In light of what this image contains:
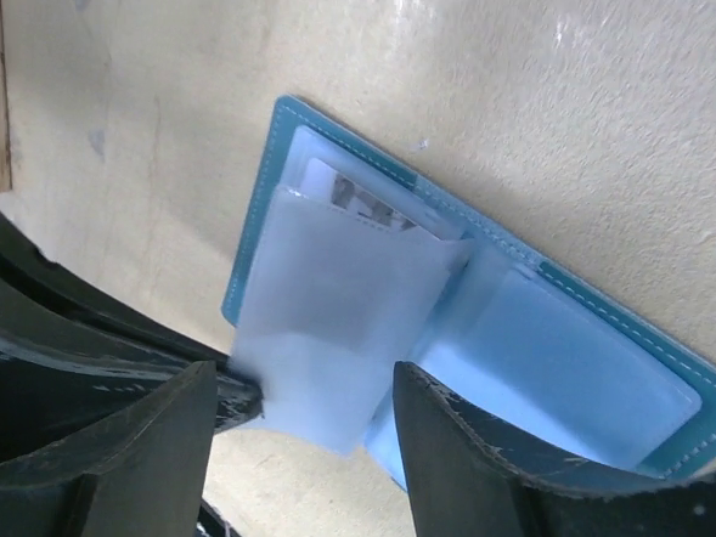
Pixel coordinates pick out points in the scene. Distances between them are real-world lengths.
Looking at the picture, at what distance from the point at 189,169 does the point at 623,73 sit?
16.8cm

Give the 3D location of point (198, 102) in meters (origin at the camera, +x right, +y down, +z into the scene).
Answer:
(-0.066, -0.068, 0.212)

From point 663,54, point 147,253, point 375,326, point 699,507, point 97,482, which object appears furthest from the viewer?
point 147,253

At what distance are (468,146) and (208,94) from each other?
112mm

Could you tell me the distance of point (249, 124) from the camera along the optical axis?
19.9 centimetres

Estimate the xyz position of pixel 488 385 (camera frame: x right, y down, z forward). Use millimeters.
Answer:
(39, 36, 163)

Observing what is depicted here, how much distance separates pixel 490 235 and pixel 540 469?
0.090 metres

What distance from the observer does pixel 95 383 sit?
132 mm

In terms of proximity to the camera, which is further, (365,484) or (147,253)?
(147,253)

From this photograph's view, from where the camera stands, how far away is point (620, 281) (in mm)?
139

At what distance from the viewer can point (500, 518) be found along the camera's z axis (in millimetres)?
68

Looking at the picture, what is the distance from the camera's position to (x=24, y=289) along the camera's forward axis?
0.124 meters

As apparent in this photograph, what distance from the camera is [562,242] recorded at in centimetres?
14.5

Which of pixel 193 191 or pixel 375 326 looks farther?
pixel 193 191

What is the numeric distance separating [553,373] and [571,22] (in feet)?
0.293

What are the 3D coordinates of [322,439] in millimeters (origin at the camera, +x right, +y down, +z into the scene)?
(-13, 60, 183)

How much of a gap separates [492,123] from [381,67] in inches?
1.54

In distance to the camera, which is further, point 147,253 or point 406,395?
point 147,253

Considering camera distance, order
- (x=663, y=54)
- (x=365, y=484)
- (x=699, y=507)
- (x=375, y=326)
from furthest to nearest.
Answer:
(x=365, y=484) → (x=375, y=326) → (x=663, y=54) → (x=699, y=507)

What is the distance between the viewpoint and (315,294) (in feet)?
0.505

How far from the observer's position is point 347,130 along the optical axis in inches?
6.86

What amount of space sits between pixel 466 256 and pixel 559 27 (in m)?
0.063

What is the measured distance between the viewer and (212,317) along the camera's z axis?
0.811 ft
